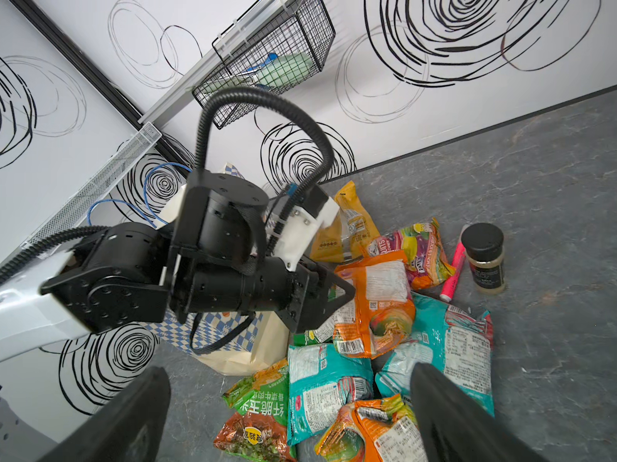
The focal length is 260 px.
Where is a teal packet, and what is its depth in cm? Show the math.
Location: (329, 377)
Edge pixels: (289, 394), (372, 394)
Apparent size = 372 − 289 = 83 px
Actual size ≈ 12.2 cm
Depth = focal length × actual size ÷ apparent size = 260 × 12.2 ÷ 83 = 38.2 cm
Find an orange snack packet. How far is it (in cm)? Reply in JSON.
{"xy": [375, 320], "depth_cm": 36.3}
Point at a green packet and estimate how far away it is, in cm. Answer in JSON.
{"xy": [252, 437], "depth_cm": 38.1}
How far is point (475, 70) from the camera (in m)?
0.515
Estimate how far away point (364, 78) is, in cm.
59.3
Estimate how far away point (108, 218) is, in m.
0.768
